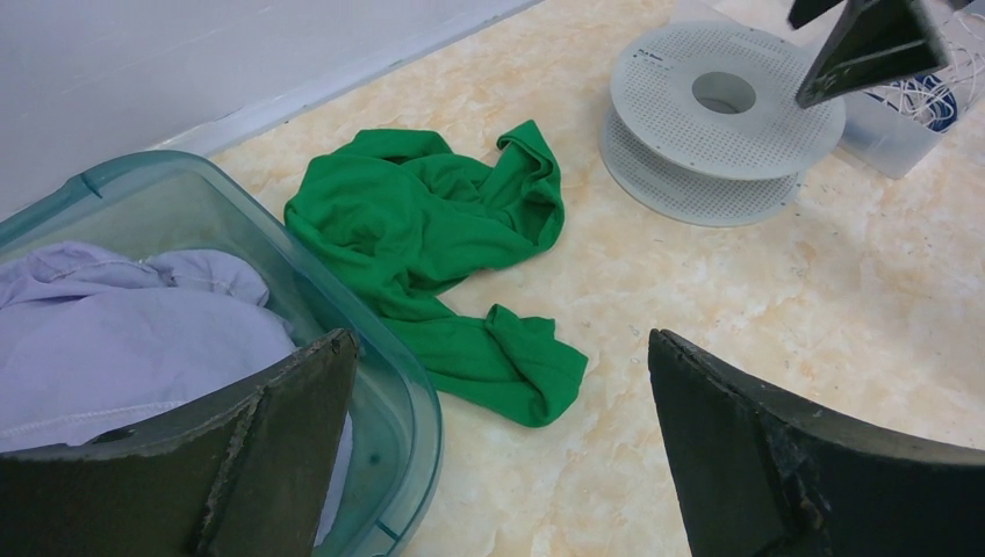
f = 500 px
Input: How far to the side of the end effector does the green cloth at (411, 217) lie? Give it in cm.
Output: left: 6.9 centimetres
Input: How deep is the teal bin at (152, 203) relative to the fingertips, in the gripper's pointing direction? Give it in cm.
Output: roughly 22.2 centimetres
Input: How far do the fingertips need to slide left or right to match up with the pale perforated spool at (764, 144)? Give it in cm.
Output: right: 21.3 centimetres
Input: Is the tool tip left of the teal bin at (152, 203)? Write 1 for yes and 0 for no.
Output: 0
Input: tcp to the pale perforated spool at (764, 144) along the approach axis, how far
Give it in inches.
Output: roughly 10.3 inches
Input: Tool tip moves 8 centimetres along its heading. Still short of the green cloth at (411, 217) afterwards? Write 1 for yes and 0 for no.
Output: 1
